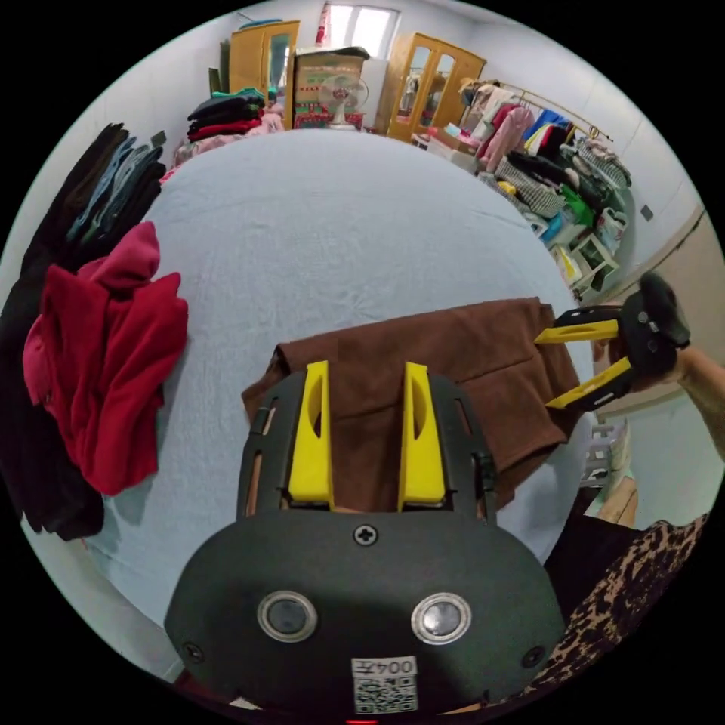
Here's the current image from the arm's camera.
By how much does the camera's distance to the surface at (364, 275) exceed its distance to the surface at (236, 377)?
0.077 m
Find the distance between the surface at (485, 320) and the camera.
0.289 m
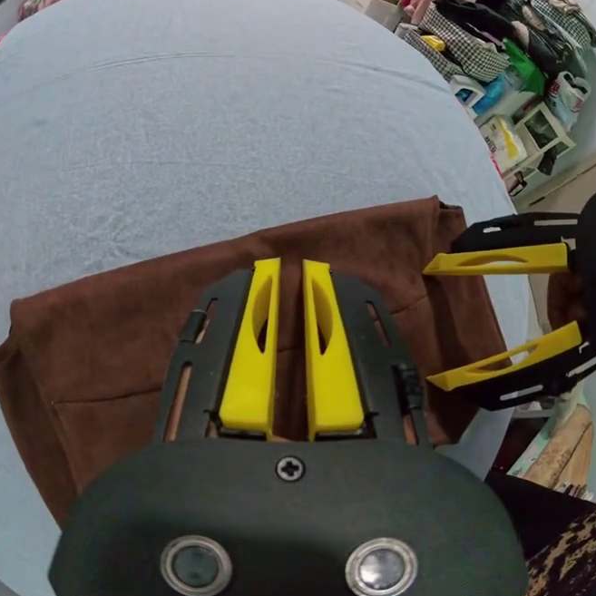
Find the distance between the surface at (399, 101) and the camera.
0.373 m
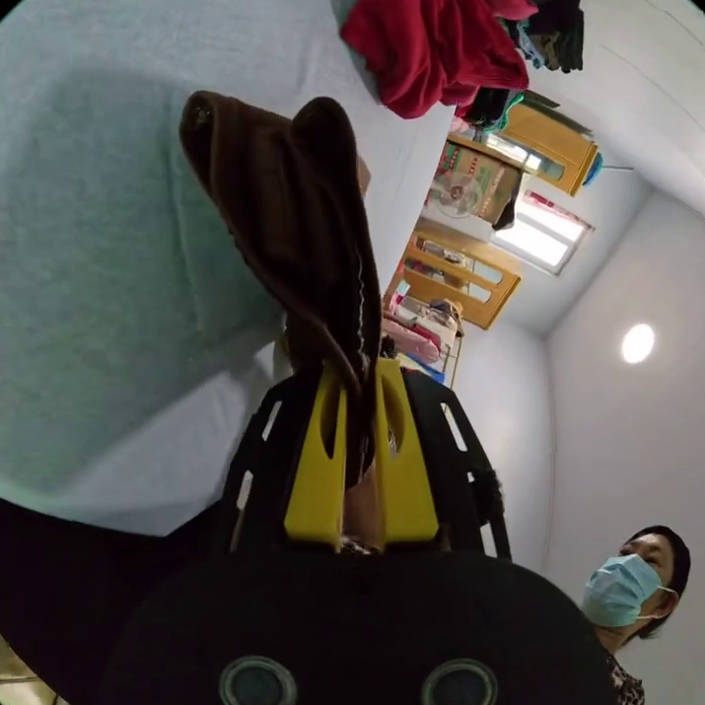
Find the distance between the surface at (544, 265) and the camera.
3.641 m
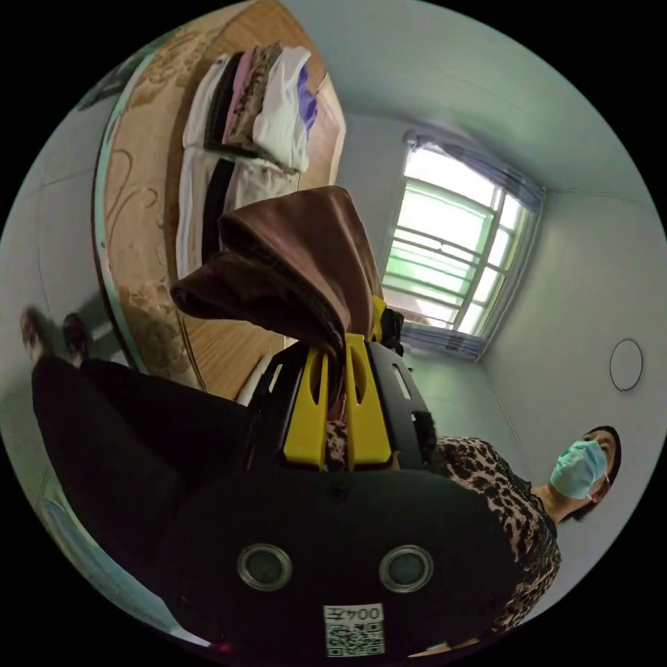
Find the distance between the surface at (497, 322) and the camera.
3.008 m
